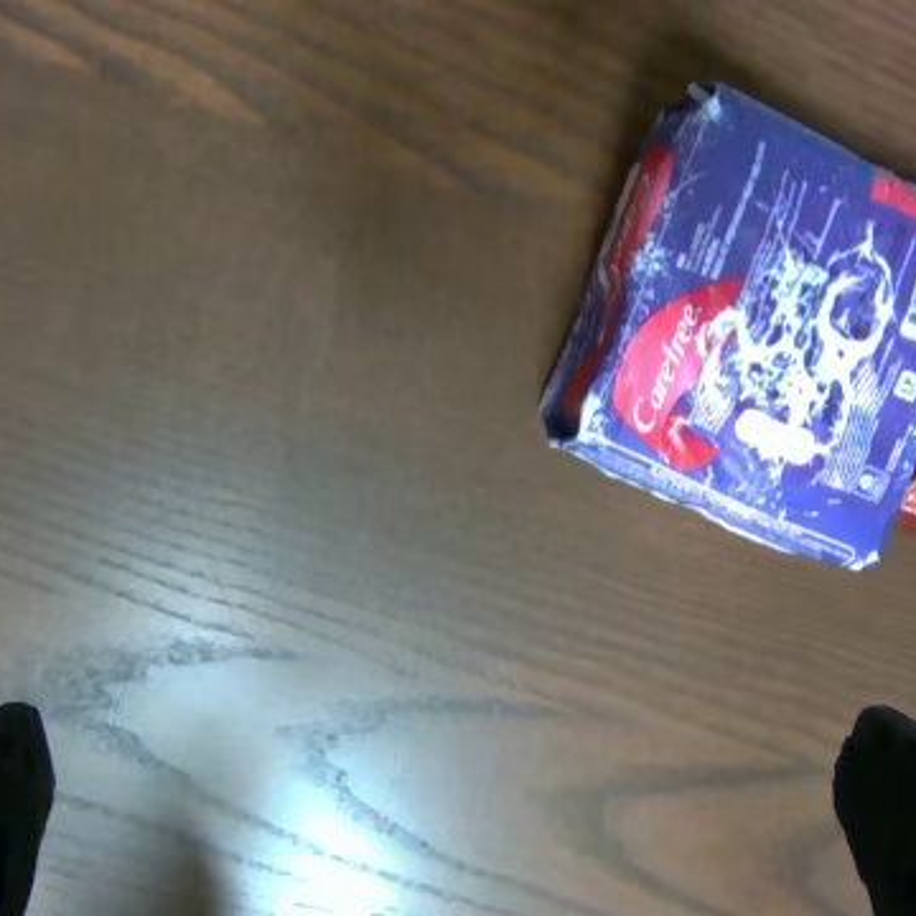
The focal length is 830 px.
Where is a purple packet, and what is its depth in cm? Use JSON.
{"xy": [744, 393], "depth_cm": 25.8}
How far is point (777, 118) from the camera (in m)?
0.261
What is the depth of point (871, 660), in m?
0.340
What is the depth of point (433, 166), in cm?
29.8
